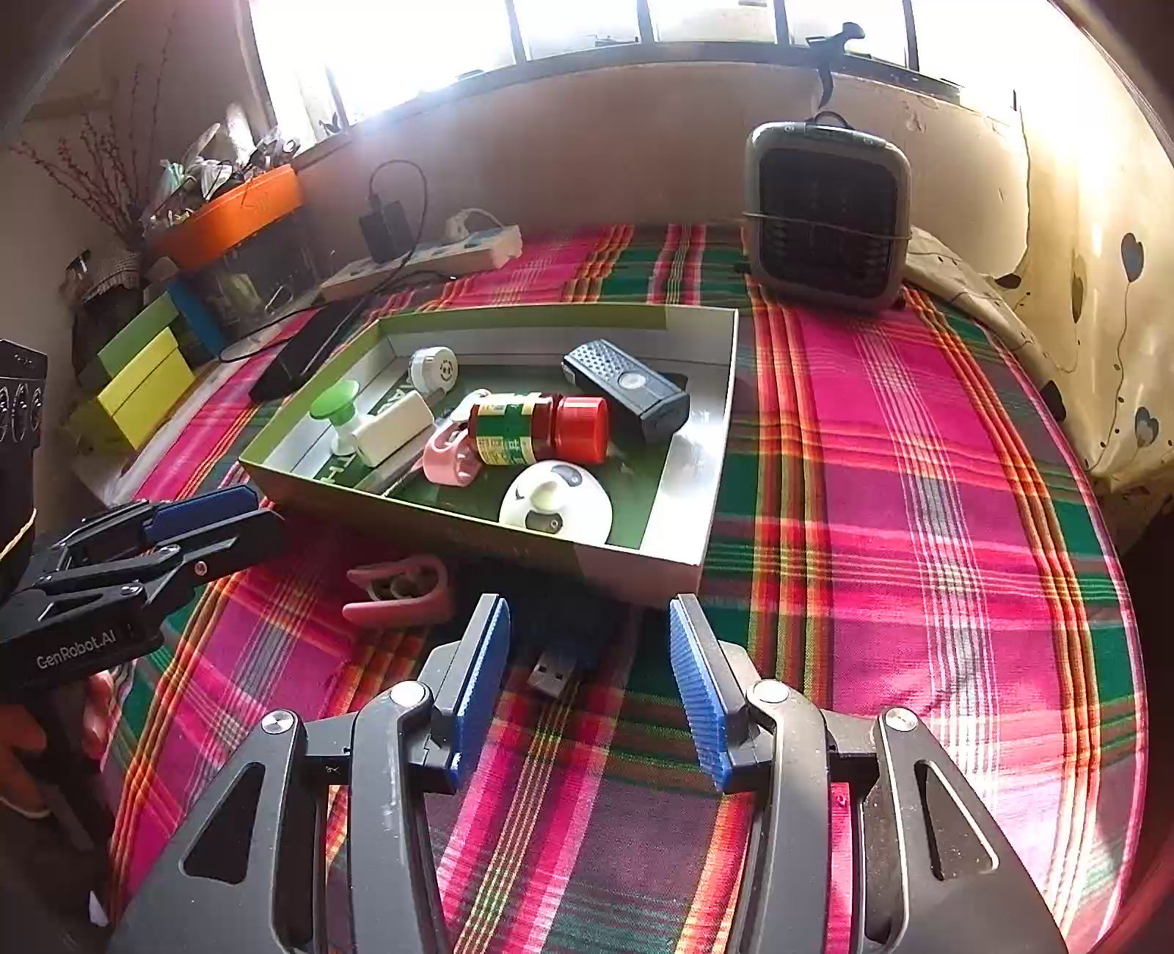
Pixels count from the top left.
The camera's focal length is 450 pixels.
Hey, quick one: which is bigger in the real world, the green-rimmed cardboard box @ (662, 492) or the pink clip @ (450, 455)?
the green-rimmed cardboard box
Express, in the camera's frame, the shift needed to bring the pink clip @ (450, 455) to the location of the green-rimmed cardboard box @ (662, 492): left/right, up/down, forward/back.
right by 3.5 in / down by 0.6 in / back by 0.2 in
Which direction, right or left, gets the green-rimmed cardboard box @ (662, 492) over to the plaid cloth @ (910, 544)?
right
